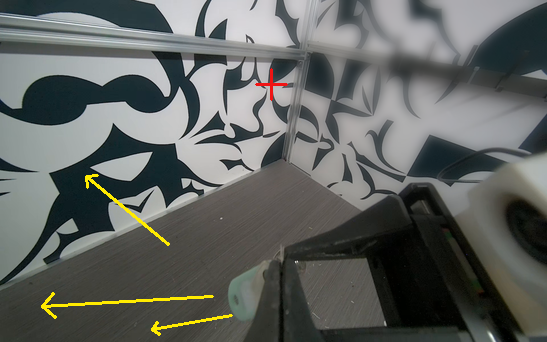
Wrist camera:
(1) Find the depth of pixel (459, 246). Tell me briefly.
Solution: Its depth is about 10.2 cm.
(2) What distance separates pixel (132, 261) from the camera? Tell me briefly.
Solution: Maybe 42.7 cm.
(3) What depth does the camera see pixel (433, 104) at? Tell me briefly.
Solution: 52.1 cm or so.
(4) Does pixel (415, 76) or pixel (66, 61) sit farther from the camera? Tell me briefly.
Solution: I'd go with pixel (415, 76).
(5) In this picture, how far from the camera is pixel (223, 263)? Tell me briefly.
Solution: It's about 45.3 cm away.
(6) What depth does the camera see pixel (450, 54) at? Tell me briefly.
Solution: Roughly 46.6 cm from the viewpoint.
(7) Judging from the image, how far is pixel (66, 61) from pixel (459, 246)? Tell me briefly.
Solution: roughly 55.1 cm
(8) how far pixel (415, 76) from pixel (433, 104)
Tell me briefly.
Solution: They're about 8.9 cm apart.
